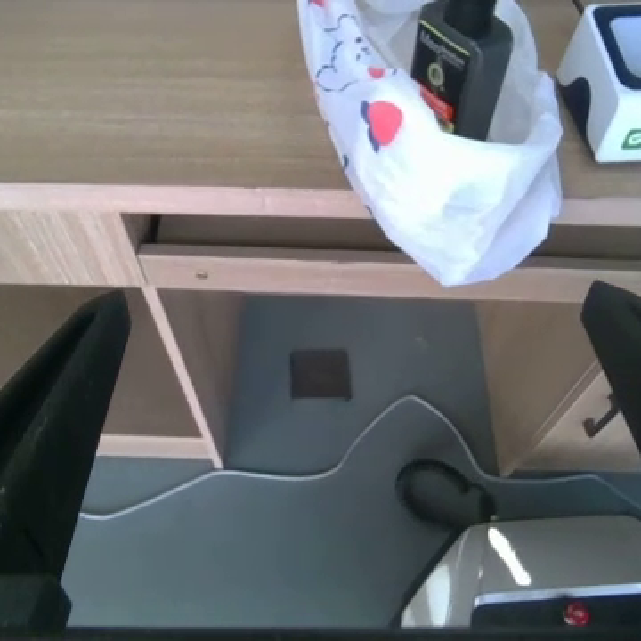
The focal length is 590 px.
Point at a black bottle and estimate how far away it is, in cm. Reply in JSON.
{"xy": [463, 47], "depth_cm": 37.5}
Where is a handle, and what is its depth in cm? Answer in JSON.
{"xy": [593, 426], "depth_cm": 75.9}
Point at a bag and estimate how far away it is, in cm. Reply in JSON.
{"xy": [460, 194], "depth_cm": 34.3}
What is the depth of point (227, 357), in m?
1.03
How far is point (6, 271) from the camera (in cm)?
55.3
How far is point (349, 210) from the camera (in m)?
0.45
